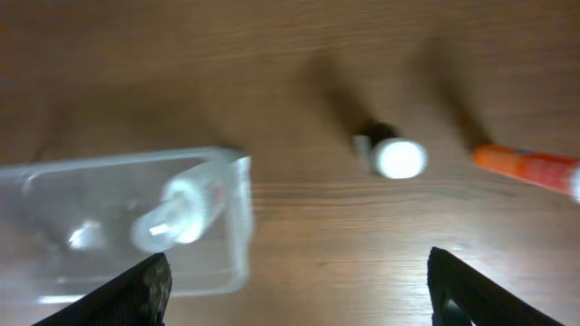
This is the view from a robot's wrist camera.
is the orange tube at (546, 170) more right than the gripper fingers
Yes
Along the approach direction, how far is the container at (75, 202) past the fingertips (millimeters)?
243
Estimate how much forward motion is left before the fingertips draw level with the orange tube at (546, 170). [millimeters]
132
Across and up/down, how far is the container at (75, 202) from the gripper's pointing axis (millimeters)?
left: 272, down: 130
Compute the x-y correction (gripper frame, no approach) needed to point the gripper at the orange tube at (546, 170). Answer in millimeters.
right: 200, down: 28
